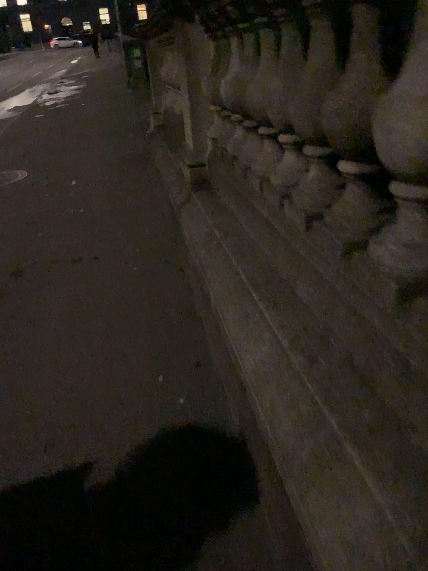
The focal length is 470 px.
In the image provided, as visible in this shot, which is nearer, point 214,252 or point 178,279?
point 214,252

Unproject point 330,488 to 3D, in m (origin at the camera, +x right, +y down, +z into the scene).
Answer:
(0.23, 0.41, 0.92)

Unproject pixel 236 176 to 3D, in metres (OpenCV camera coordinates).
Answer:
(0.11, -0.50, 2.28)

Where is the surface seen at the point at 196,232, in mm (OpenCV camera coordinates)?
(-88, -247, 2465)

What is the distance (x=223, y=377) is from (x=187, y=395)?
0.61 ft

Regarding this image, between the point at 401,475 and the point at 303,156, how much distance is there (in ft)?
3.43

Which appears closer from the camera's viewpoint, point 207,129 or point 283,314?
point 283,314

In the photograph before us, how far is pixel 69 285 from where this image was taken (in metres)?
2.92

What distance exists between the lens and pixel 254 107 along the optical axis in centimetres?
185

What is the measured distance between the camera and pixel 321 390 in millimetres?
1068

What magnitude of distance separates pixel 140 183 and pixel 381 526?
13.7 ft

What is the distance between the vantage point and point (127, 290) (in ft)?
9.12

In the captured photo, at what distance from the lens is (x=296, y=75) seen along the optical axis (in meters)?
1.45

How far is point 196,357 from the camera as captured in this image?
85.4 inches

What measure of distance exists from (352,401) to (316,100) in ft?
2.41

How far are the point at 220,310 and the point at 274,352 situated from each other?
48cm

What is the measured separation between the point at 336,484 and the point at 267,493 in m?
0.45

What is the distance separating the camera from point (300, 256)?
145 centimetres

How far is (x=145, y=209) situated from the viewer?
13.0 ft

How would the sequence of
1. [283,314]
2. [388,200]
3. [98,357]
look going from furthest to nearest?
[98,357] > [283,314] > [388,200]

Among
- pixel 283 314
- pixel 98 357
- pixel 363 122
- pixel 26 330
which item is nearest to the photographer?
pixel 363 122

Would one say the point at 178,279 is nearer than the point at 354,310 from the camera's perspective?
No

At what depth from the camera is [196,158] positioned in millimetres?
2861
